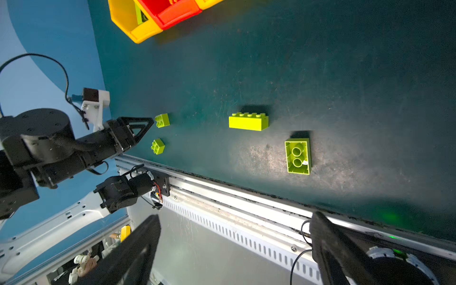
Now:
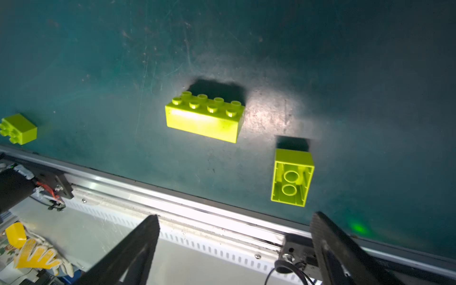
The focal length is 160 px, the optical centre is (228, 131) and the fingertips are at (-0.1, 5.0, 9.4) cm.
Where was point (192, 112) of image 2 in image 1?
[240, 117]
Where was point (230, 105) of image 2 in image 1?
[259, 115]
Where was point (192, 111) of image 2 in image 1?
[240, 117]
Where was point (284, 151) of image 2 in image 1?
[293, 138]
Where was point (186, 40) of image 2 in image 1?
[239, 89]
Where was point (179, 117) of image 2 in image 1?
[234, 121]
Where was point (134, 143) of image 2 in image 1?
[211, 149]
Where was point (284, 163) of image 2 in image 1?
[290, 141]
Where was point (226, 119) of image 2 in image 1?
[255, 118]
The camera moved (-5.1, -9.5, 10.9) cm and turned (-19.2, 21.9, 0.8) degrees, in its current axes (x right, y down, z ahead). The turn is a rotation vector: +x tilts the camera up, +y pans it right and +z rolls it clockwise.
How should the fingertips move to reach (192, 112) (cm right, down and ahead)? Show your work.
Same point in image 1: (240, 117)
Lens distortion: small
Without the rotation = (240, 117) rotated by (19.2, -21.9, -0.8) degrees = (174, 56)
Shift in y = 56 - 112 = -56 px
Pixels from centre = 56 - 131 = -75 px
Depth = (focal length * move down - pixels from centre * move ahead) / shift = (160 * (-9.5) - (-75) * 10.9) / (-56) = (-1520 - (-817.5)) / (-56) = -702.5 / (-56) = 12.5 cm
Right of the camera = (x - centre x) * depth / focal length = (192 - 228) * 12.5 / 160 = -2.8 cm
Down from the camera = (y - centre y) * depth / focal length = (112 - 131) * 12.5 / 160 = -1.5 cm
Offset = (right, down, depth) - fingertips = (-2.8, -1.5, 12.5) - (-0.1, 5.0, 9.4) = (-2.7, -6.5, 3.1) cm
Would closing now pinch that exact spot? no
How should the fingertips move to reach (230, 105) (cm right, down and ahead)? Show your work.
Same point in image 1: (259, 115)
Lens distortion: small
Without the rotation = (259, 115) rotated by (19.2, -21.9, -0.8) degrees = (196, 56)
Shift in y = 56 - 105 = -49 px
Pixels from centre = 56 - 131 = -75 px
Depth = (focal length * move down - pixels from centre * move ahead) / shift = (160 * (-9.5) - (-75) * 10.9) / (-49) = (-1520 - (-817.5)) / (-49) = -702.5 / (-49) = 14.3 cm
Right of the camera = (x - centre x) * depth / focal length = (230 - 228) * 14.3 / 160 = 0.2 cm
Down from the camera = (y - centre y) * depth / focal length = (105 - 131) * 14.3 / 160 = -2.3 cm
Offset = (right, down, depth) - fingertips = (0.2, -2.3, 14.3) - (-0.1, 5.0, 9.4) = (0.3, -7.3, 4.9) cm
Would closing now pinch that exact spot? no
